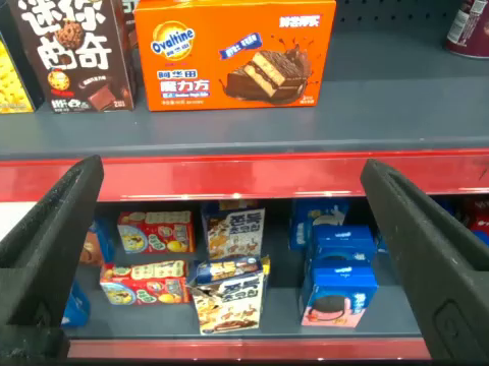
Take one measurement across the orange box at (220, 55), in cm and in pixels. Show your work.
Real size ≈ 17.3 cm
Endpoints: (141, 55), (325, 55)
Apparent size = 325 - 141 = 184 px
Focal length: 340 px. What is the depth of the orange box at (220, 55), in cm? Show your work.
Distance = focal length * real size / apparent size = 340 * 17.3 / 184 = 32.0 cm
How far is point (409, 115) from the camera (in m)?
0.34
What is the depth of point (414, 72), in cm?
40.8
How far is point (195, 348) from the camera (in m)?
0.59
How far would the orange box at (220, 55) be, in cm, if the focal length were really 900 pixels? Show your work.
Distance = focal length * real size / apparent size = 900 * 17.3 / 184 = 84.6 cm
